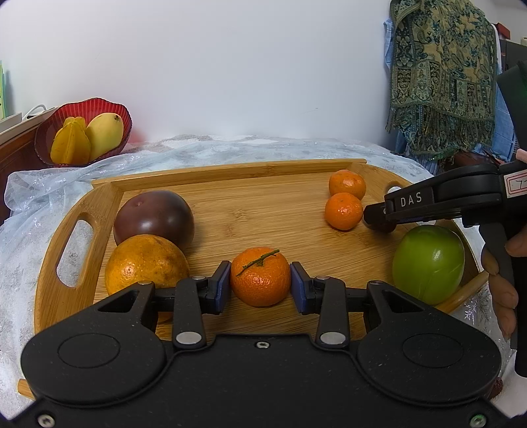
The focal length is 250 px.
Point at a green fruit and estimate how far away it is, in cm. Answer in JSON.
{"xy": [429, 259], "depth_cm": 13.0}
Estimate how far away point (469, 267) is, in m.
0.16
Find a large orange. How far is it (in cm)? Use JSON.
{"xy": [264, 284], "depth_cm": 14.0}
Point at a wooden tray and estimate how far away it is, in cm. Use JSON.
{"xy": [271, 204], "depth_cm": 26.1}
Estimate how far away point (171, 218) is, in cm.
16.8
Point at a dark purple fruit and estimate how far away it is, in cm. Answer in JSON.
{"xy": [160, 213], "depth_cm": 16.5}
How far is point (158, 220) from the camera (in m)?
0.16
